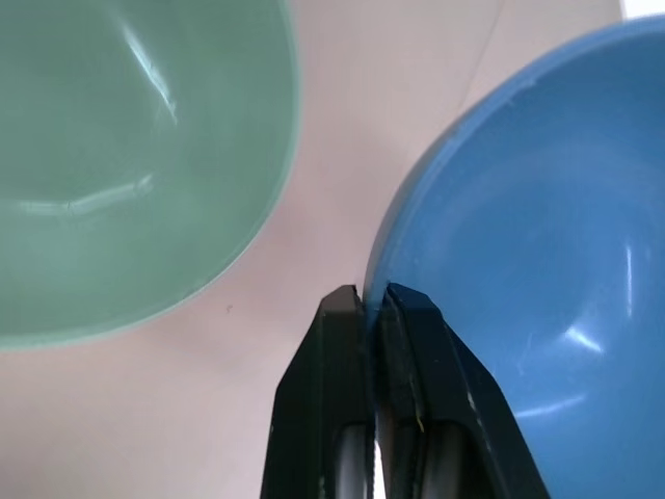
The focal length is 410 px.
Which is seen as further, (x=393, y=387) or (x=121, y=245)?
(x=121, y=245)

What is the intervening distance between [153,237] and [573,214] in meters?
0.151

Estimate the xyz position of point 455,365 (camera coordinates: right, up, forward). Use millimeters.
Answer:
(21, -19, 67)

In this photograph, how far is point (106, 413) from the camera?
6.34 inches

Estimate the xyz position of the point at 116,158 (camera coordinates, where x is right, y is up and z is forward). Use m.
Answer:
(-0.080, 0.035, 0.156)

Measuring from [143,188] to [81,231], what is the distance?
0.091 feet

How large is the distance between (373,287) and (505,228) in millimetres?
61

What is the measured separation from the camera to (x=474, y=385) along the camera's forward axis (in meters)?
0.065

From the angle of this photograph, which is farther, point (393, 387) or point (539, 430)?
point (539, 430)

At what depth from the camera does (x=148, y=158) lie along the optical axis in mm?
162

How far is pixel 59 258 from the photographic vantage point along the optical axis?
144mm

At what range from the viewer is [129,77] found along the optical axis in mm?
156

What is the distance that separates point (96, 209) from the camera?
152mm

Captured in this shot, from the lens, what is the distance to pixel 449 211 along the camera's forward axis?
114 millimetres

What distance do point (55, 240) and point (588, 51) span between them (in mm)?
164

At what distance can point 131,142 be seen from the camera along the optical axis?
15.8cm

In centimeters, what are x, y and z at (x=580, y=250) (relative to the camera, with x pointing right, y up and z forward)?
(8.1, 0.0, 13.0)

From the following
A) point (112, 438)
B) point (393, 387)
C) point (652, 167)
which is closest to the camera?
point (393, 387)

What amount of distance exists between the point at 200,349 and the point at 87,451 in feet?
0.184

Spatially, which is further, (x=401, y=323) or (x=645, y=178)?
(x=645, y=178)

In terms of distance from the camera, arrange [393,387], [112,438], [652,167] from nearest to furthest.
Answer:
[393,387] → [652,167] → [112,438]

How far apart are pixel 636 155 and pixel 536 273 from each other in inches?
1.74

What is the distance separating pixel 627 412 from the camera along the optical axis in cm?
13.6
